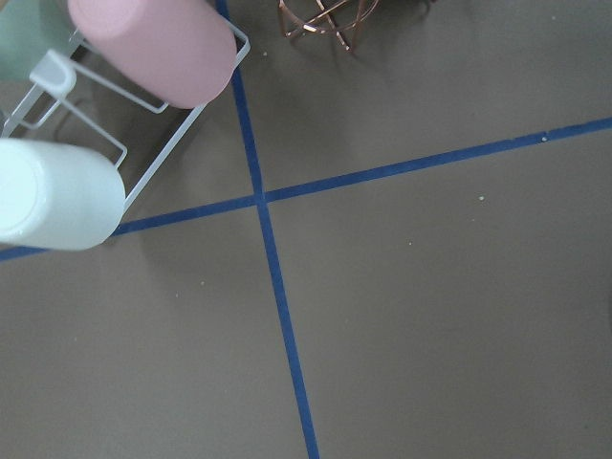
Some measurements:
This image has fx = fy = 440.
Where along the depth axis is pixel (45, 144), counting from the camera, in inches? The distance from the camera to pixel (45, 144) is 10.4 in.
For pixel (585, 150) and pixel (96, 229), which is farther from the camera? As for pixel (585, 150) and pixel (96, 229), the farther away is pixel (585, 150).
Please tell me the depth of pixel (77, 387) as seen from the camera. I need it in inches. The estimated depth of pixel (77, 387) from the camera is 15.9 in.
I'd like to know the distance between pixel (389, 184) and pixel (45, 144). I need it in inches. The 3D distance between pixel (389, 184) and pixel (45, 144) comes to 10.6 in.
please estimate depth for pixel (258, 243)
I need it in inches. The estimated depth of pixel (258, 243) from the camera is 15.9 in.
